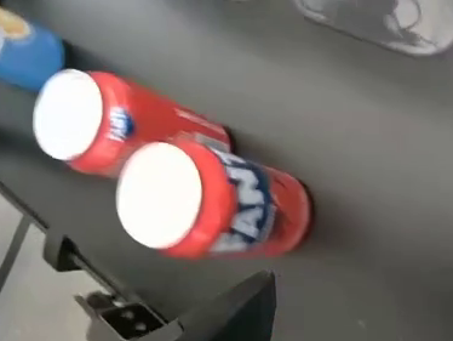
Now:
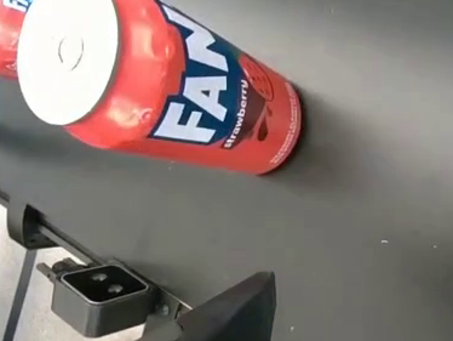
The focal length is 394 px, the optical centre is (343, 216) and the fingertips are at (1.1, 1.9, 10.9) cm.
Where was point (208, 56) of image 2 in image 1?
[252, 196]
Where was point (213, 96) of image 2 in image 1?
[251, 224]
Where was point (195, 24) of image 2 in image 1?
[245, 173]
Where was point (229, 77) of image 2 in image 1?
[264, 207]
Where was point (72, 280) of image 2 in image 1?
[106, 316]
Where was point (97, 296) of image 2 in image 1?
[126, 333]
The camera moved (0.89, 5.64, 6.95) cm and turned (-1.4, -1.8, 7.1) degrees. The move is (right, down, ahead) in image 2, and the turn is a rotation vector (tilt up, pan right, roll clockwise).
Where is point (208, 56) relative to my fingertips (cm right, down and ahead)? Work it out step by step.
In image 1: (252, 196)
Lens distortion: small
Corrected for the turn = (252, 196) rotated by (1.4, 1.8, -7.1) degrees = (262, 197)
Shift in y = 197 - 56 = 141 px
Pixels from centre = 197 - 216 = -19 px
Depth = (focal length · move down - pixels from centre · move ahead) / shift = (394 · 5.64 - (-19) · 6.95) / 141 = (2222.16 - (-132.05)) / 141 = 2354.21 / 141 = 16.7 cm
Right of the camera = (x - centre x) · depth / focal length = (208 - 343) · 16.7 / 394 = -5.7 cm
Down from the camera = (y - centre y) · depth / focal length = (56 - 216) · 16.7 / 394 = -6.8 cm
Offset = (right, down, depth) - fingertips = (-5.7, -6.8, 16.7) - (1.1, 1.9, 10.9) = (-6.8, -8.7, 5.8) cm
Between the fingers? no
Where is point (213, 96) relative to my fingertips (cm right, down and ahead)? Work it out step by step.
In image 1: (251, 224)
Lens distortion: small
Corrected for the turn = (251, 224) rotated by (1.4, 1.8, -7.1) degrees = (265, 225)
Shift in y = 225 - 96 = 129 px
Pixels from centre = 225 - 216 = 9 px
Depth = (focal length · move down - pixels from centre · move ahead) / shift = (394 · 5.64 - 9 · 6.95) / 129 = (2222.16 - 62.55) / 129 = 2159.61 / 129 = 16.7 cm
Right of the camera = (x - centre x) · depth / focal length = (213 - 343) · 16.7 / 394 = -5.5 cm
Down from the camera = (y - centre y) · depth / focal length = (96 - 216) · 16.7 / 394 = -5.1 cm
Offset = (right, down, depth) - fingertips = (-5.5, -5.1, 16.7) - (1.1, 1.9, 10.9) = (-6.6, -7.0, 5.8) cm
Between the fingers? no
